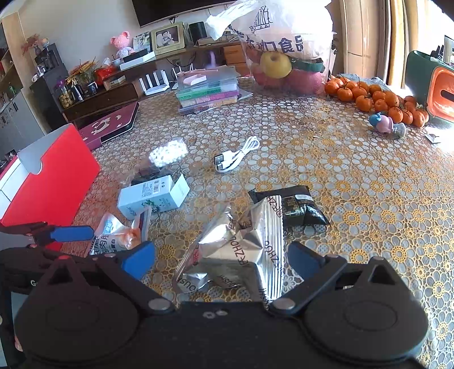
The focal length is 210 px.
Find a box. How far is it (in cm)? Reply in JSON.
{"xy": [159, 194], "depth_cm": 22.9}
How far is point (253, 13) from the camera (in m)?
0.287
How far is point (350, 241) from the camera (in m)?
0.177
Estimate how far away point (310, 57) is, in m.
0.328
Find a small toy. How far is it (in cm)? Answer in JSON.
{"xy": [383, 125], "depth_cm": 25.8}
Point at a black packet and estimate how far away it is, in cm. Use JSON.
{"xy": [300, 210], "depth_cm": 18.1}
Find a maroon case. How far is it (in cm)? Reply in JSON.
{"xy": [119, 122], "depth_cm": 45.2}
